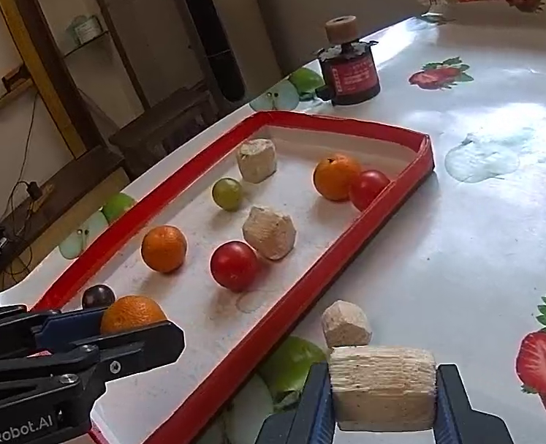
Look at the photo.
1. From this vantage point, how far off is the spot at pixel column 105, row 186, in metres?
Around 1.790 metres
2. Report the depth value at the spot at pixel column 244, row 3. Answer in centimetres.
Around 188.9 centimetres
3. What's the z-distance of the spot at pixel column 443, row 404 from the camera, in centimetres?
Around 8.8 centimetres
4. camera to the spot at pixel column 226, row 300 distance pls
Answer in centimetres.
Around 29.5 centimetres
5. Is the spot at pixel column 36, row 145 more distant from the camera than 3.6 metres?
No
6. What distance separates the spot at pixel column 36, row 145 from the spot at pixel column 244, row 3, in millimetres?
Around 1148 millimetres
